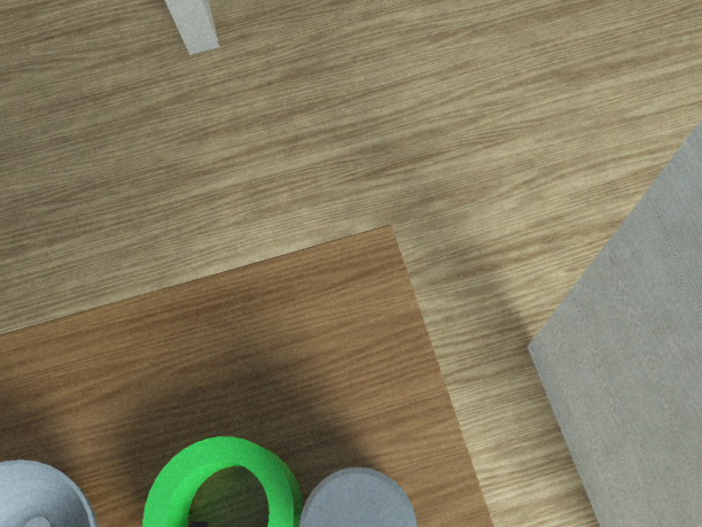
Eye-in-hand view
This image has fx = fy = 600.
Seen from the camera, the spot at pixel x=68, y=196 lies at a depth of five feet.
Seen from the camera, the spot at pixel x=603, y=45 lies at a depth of five feet.
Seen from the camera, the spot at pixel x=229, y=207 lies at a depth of five feet.
